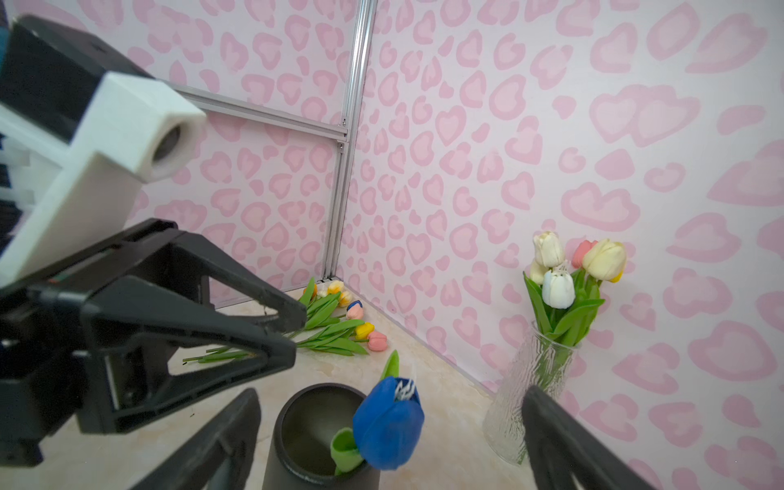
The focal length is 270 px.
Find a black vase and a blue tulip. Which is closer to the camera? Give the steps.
Black vase: pixel (317, 412), depth ≈ 20.6 cm
Blue tulip: pixel (388, 421), depth ≈ 12.1 cm
Comparison: 12.1 < 20.6
Closer to the camera: blue tulip
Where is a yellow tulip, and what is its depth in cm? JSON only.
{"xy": [602, 261], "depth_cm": 31.1}
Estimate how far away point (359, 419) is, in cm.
13.2
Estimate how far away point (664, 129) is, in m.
0.380
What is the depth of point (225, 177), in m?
0.598
